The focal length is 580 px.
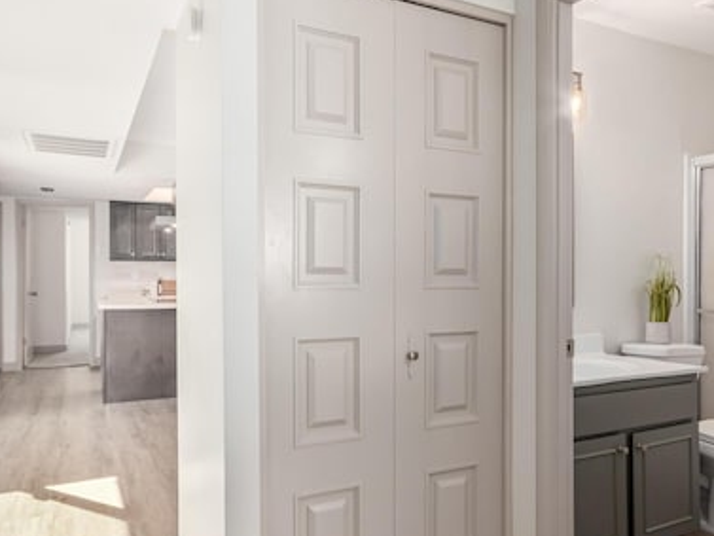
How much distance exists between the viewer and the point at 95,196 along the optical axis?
24.8ft

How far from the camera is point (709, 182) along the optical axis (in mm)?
3315

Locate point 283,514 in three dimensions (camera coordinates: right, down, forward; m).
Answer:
(-0.23, 0.76, 1.80)

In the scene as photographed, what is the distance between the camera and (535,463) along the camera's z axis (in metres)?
2.06

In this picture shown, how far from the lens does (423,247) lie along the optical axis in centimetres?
204

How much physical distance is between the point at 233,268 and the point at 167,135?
318 centimetres

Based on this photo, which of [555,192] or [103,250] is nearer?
[555,192]

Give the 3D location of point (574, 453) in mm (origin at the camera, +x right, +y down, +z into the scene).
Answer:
(841, 718, 2248)

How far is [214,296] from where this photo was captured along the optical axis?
5.84 ft

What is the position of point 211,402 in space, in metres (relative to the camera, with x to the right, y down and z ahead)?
(-0.47, 0.43, 1.86)

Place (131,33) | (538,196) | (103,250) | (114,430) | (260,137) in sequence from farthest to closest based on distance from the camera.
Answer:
(103,250) > (114,430) > (131,33) > (538,196) > (260,137)

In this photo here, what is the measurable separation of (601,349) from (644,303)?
1.31 feet

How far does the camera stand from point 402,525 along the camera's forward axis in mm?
1982

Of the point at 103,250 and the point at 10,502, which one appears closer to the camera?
the point at 10,502

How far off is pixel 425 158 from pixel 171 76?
6.00 feet

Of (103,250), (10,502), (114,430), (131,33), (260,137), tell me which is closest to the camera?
(260,137)

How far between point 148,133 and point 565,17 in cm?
330

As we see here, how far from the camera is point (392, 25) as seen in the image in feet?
6.49

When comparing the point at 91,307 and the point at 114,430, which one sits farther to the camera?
the point at 91,307

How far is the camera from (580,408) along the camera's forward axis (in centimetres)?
227

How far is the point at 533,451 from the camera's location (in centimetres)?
208

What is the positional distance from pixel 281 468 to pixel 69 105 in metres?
2.89

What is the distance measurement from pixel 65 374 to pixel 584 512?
270 inches
